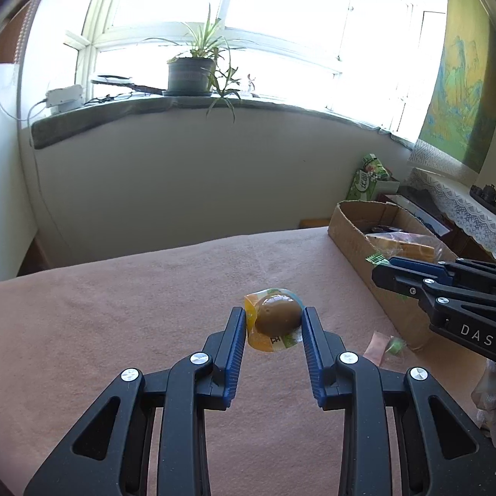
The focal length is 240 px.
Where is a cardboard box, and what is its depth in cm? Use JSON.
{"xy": [359, 212], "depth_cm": 40.5}
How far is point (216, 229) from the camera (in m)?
0.772
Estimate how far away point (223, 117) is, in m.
0.554
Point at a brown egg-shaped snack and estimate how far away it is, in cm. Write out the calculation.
Location: (279, 312)
Endpoints: (277, 336), (280, 293)
Size in the image = sqrt((280 - 277)**2 + (336 - 293)**2) = 43 px
Real size ~ 2.2 cm
Depth = focal length * real size / size in the image = 240 * 2.2 / 43 = 12.3 cm
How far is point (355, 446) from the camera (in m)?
0.041
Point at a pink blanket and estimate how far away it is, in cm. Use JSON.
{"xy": [116, 303], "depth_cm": 21.8}
